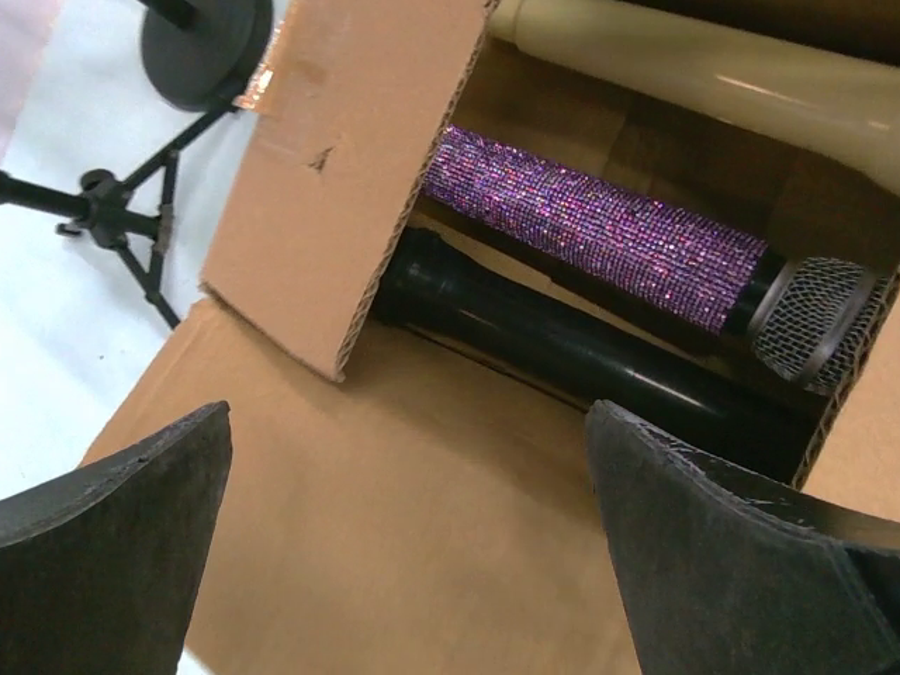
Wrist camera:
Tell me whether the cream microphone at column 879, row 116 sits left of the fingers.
no
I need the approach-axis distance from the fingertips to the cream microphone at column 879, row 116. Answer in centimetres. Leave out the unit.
11.6
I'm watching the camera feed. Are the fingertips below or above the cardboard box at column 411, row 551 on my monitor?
above
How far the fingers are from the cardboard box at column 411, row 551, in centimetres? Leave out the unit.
5.7
